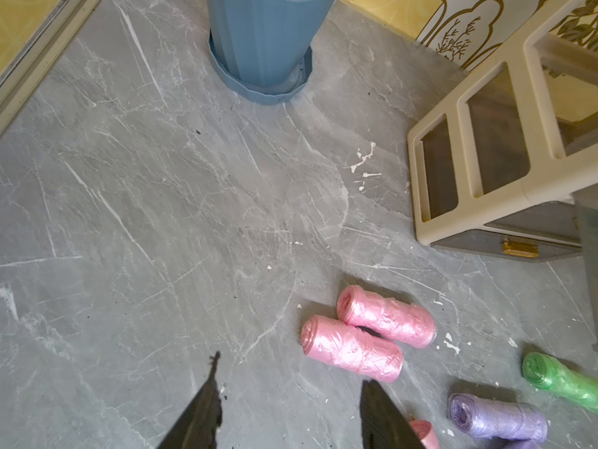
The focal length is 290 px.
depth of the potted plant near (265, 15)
Measured from the camera, the potted plant near (265, 15) is 259 millimeters away.
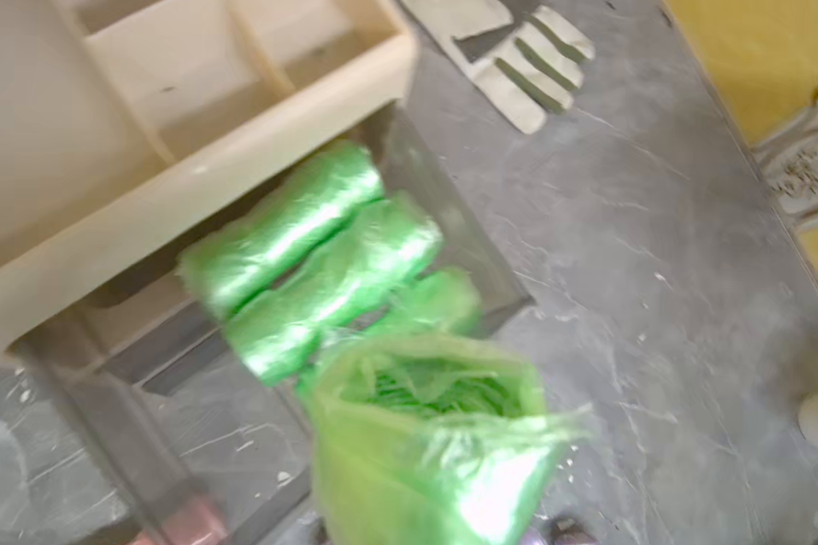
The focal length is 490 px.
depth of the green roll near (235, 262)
Measured from the camera, the green roll near (235, 262) is 229 millimeters away.
